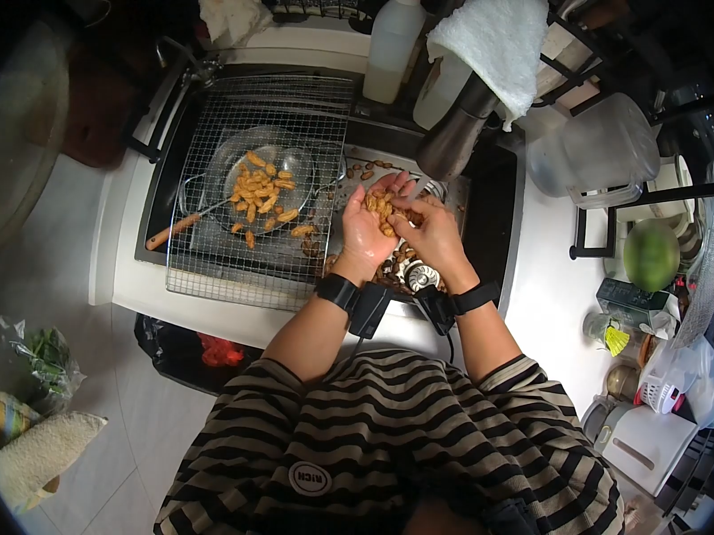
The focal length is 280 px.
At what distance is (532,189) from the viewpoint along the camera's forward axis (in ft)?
1.555

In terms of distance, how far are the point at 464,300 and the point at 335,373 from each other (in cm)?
19.7

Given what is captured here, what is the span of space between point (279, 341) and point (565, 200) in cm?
64.3

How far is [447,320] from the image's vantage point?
35.5 cm

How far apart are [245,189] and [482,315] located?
398 millimetres

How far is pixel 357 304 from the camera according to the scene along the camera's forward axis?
34.0cm

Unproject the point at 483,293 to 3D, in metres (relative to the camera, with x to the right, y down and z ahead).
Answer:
(0.157, 0.030, 0.314)

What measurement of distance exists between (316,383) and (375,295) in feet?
0.419

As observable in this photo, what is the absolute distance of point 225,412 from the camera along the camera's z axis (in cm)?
21.3

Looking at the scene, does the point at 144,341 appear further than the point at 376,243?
Yes

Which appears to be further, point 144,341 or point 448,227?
point 144,341

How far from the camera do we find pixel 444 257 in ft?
1.073

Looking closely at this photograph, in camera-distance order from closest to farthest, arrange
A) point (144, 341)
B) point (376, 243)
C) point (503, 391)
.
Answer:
point (503, 391), point (376, 243), point (144, 341)

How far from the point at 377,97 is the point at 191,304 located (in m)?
0.496

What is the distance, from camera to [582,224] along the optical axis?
0.464 m

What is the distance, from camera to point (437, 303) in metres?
0.349

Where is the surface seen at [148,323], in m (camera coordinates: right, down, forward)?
(-0.509, 0.126, 0.514)

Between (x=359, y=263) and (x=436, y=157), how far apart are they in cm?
18.0

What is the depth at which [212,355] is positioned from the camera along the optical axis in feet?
1.868

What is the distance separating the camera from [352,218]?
0.370m

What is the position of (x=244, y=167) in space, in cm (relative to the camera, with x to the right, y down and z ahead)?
(-19.5, -17.5, 42.6)

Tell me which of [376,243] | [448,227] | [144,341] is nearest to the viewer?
[448,227]
